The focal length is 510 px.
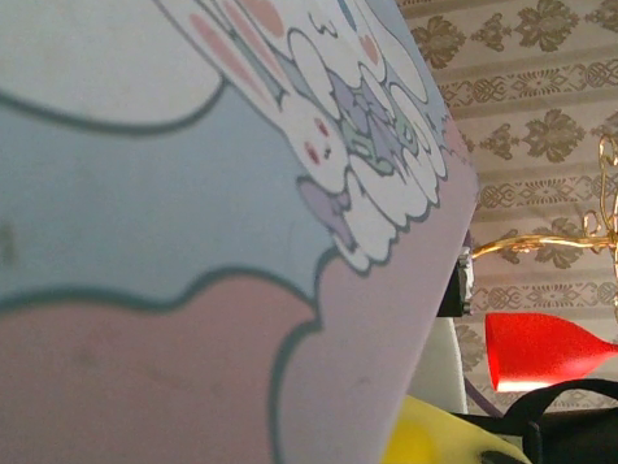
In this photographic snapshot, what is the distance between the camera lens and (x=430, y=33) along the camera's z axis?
67.0 cm

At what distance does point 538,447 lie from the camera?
0.175 meters

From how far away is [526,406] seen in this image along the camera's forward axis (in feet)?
0.775

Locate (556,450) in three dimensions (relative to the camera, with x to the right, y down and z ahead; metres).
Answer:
(0.104, 0.091, 0.221)

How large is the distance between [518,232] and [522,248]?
0.457 feet

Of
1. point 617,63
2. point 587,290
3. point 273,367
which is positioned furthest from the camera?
point 587,290

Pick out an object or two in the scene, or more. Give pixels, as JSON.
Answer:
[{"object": "gold wire stand", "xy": [617, 238]}, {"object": "red glass", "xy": [545, 348]}]

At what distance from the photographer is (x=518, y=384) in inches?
20.95

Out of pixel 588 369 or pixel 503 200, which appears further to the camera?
pixel 503 200

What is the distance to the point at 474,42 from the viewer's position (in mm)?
662

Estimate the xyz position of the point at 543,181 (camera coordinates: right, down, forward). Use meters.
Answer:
(0.306, -0.067, 0.676)

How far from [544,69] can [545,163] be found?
0.119 m

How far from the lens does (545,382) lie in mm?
522

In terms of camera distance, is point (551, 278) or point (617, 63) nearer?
point (617, 63)

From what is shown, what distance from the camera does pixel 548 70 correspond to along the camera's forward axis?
0.652m

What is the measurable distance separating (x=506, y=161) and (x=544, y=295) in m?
0.188

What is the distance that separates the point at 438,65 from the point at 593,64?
0.187 meters

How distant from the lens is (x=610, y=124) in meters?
0.649
